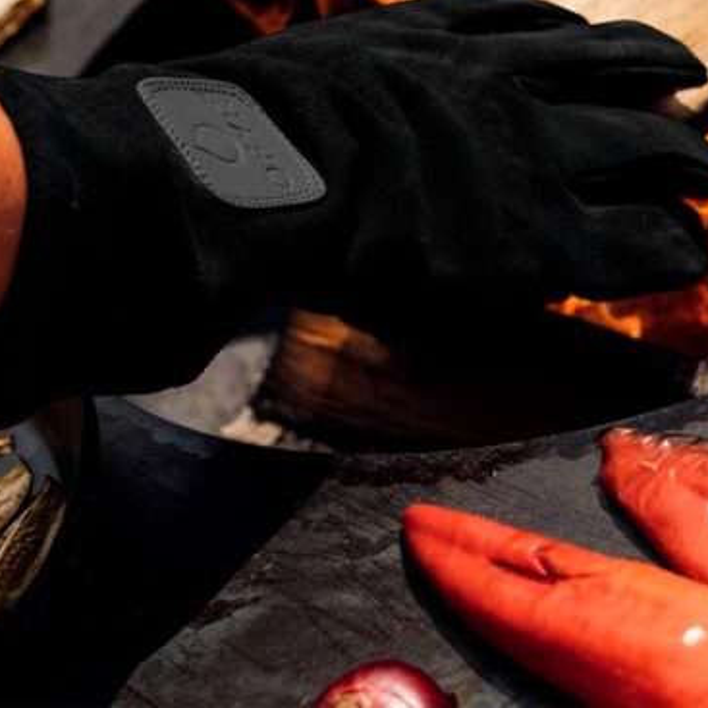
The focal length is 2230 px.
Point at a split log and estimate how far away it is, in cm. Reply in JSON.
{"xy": [462, 384], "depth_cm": 83.4}
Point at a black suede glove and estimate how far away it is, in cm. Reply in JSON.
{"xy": [311, 203], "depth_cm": 67.8}
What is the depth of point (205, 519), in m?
0.689
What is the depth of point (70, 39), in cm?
88.9
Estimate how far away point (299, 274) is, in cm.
67.9
